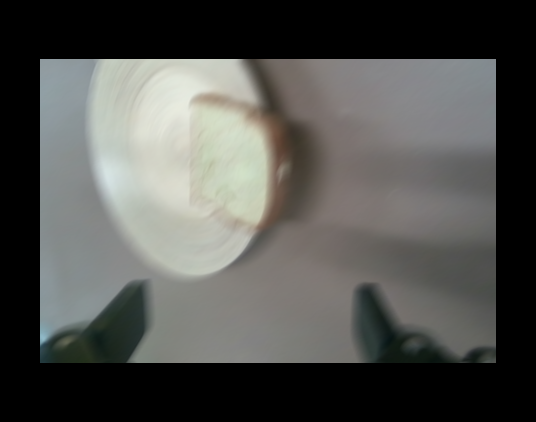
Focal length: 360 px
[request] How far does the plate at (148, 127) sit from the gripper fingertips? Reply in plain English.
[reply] That's about 33.3 centimeters.
